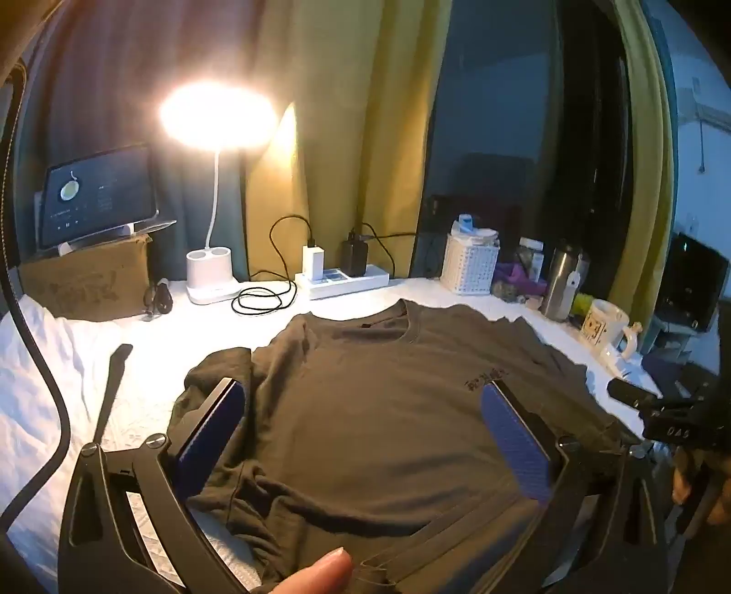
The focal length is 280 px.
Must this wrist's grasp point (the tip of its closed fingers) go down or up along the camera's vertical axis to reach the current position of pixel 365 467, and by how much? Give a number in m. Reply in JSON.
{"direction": "down", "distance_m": 0.115}

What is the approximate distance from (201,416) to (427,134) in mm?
521

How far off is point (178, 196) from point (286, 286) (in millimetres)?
282

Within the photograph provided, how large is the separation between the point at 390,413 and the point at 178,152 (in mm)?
528

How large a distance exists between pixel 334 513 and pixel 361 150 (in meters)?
0.566

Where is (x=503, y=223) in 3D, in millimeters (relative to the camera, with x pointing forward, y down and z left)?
(723, -229, -405)

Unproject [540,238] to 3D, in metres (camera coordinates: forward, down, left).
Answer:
(0.622, -0.167, -0.463)

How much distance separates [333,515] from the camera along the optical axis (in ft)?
0.557

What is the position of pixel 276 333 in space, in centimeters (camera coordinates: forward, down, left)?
(40.2, 4.6, 13.0)

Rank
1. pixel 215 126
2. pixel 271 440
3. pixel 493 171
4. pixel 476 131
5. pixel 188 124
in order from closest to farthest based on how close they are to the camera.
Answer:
pixel 271 440
pixel 188 124
pixel 215 126
pixel 476 131
pixel 493 171

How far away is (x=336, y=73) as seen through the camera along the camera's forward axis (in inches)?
14.68

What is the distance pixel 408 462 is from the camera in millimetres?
230

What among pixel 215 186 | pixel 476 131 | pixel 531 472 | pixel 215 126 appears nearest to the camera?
pixel 531 472

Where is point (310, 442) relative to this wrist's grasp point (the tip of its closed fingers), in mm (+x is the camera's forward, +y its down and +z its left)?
(111, 99, 51)

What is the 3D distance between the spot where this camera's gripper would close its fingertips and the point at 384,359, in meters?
0.246

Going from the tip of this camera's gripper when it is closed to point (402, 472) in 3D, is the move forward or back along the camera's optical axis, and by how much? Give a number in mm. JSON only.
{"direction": "forward", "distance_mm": 89}

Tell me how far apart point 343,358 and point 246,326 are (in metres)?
0.161

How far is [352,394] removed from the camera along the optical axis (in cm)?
30.9

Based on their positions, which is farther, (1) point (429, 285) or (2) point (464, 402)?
(1) point (429, 285)

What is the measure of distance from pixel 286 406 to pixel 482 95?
812 mm

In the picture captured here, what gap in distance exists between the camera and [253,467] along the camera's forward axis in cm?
19.1

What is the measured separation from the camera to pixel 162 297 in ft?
1.319

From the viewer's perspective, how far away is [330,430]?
25.9cm

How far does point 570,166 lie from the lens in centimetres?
79.9

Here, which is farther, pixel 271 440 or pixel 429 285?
pixel 429 285

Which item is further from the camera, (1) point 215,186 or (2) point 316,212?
(2) point 316,212

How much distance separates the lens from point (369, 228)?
575 millimetres
